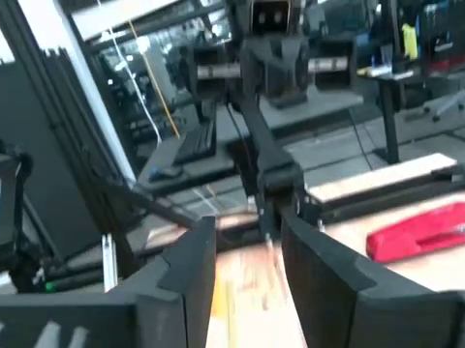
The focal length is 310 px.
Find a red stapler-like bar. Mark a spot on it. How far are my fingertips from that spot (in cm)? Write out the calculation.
Where the fingertips would meet: pixel (253, 226), depth ≈ 10.9 cm
Red stapler-like bar: pixel (442, 228), depth ≈ 47.6 cm
Ahead = object depth - fingertip depth = 47.6 - 10.9 = 36.7 cm
Right of the fingertips ≈ 32.5 cm
Down from the fingertips ≈ 6.6 cm
Distance = √(ahead² + right² + down²) = √(36.7² + 32.5² + 6.6²) = 49.5 cm
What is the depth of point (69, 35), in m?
3.296
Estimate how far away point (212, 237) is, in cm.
8.8
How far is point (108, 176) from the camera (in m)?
0.611
